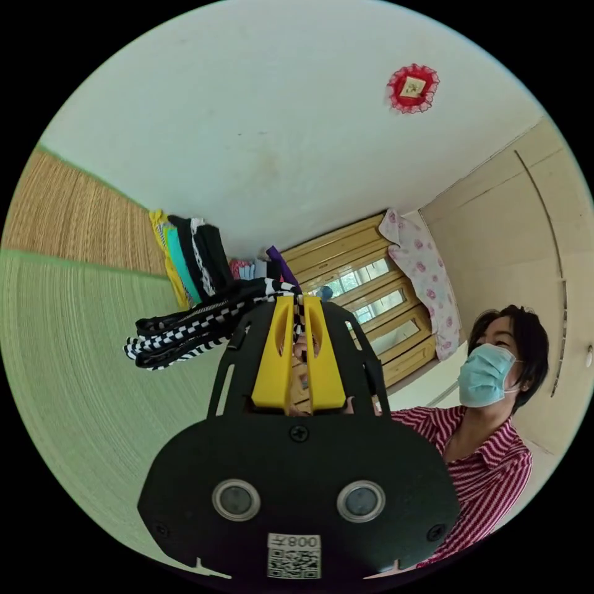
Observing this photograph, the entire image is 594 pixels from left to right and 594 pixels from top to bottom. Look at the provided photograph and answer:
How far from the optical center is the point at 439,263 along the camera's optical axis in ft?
6.156

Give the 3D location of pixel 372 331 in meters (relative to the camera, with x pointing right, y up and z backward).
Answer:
(0.848, -0.333, -1.907)

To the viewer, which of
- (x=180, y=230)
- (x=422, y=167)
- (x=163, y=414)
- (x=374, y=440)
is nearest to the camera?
(x=374, y=440)

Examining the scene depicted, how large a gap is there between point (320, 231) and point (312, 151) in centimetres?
121.2

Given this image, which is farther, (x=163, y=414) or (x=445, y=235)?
(x=445, y=235)

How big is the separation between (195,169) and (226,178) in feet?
0.493

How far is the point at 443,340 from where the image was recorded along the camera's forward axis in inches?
70.20

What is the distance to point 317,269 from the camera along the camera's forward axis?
1.874 metres

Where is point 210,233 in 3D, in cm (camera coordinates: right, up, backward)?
(-36.1, 27.9, -61.6)

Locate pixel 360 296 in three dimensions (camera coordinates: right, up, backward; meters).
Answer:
(0.689, 0.069, -1.913)

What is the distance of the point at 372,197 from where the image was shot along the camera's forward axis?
1.424 metres

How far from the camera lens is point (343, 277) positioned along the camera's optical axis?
75.16 inches

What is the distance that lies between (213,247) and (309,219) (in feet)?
3.390

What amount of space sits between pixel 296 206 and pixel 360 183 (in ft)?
1.790

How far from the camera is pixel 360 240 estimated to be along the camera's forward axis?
188.5cm

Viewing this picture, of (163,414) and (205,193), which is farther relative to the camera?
(205,193)

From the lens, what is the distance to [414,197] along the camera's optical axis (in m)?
1.839

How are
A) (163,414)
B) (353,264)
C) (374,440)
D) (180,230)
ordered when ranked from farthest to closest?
(353,264) > (180,230) > (163,414) > (374,440)

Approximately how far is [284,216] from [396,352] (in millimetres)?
1859

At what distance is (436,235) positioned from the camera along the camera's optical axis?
2.498m

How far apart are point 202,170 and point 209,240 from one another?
0.287 metres

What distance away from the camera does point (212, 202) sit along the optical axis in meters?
0.686

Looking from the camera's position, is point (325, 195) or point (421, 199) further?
point (421, 199)
